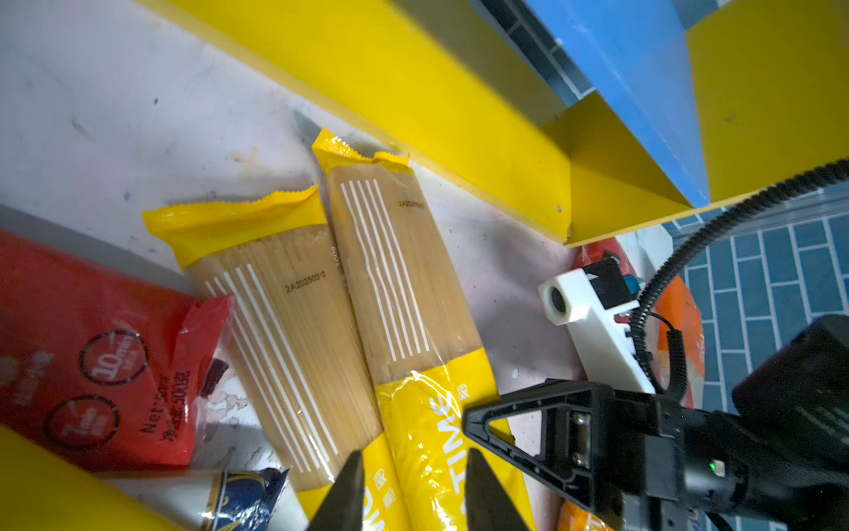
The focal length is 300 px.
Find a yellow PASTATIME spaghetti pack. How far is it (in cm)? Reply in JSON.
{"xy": [426, 356], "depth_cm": 18.2}
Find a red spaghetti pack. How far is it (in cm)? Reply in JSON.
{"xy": [107, 341], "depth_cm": 12.2}
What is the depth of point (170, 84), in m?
0.168
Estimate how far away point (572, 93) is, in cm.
47.3
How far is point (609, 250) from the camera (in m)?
0.390
